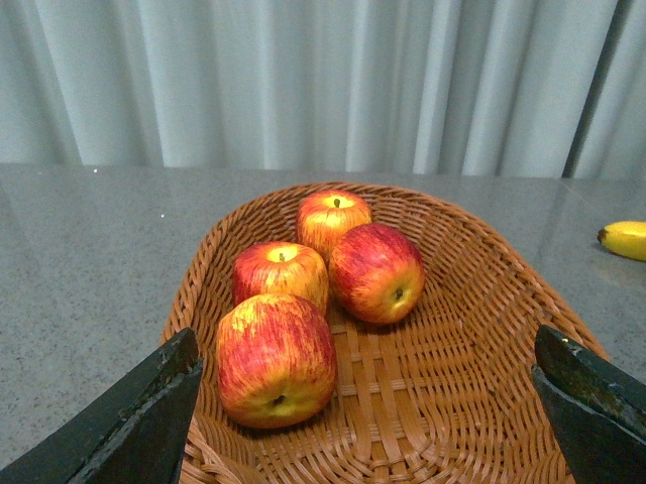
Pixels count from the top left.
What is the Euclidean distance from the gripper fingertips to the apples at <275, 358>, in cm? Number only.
10.5

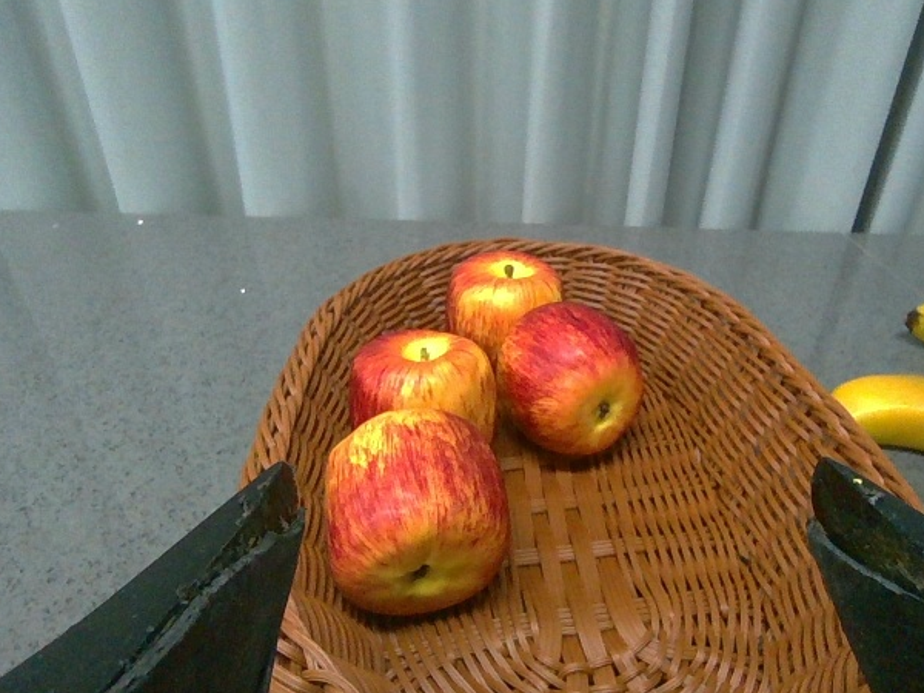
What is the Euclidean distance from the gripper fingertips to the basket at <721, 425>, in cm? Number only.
23.5

